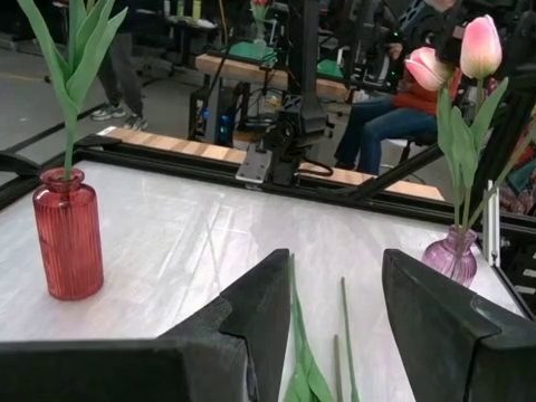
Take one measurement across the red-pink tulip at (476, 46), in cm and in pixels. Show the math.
Actual size ≈ 3.1 cm
Edges: (461, 46), (500, 46)
Size in the image = 500 − 461 = 39 px
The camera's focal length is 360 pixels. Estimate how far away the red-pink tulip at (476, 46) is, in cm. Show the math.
Depth = focal length × actual size ÷ size in the image = 360 × 3.1 ÷ 39 = 28.6 cm
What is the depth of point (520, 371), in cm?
4.8
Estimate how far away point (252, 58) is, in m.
1.919
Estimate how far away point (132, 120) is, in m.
3.069
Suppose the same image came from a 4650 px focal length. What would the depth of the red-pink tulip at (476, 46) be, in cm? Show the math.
Depth = focal length × actual size ÷ size in the image = 4650 × 3.1 ÷ 39 = 369.6 cm
